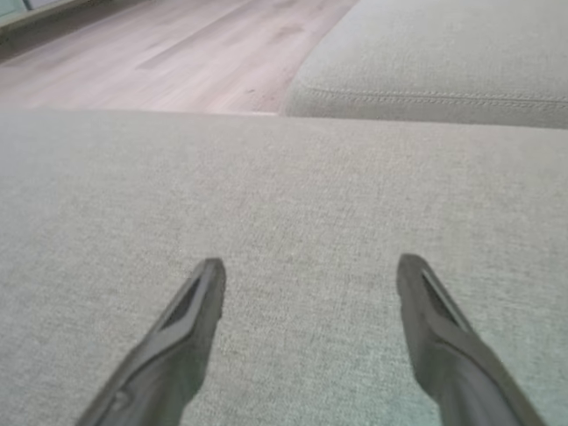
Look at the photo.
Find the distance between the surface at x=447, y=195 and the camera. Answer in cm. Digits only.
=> 21.6
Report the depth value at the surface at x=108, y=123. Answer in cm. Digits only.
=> 36.9
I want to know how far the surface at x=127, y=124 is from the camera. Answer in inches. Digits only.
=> 14.4
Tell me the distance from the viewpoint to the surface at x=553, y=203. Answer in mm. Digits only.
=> 204
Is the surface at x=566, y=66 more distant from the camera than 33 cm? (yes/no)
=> yes
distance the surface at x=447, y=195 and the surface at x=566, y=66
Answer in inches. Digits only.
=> 12.3
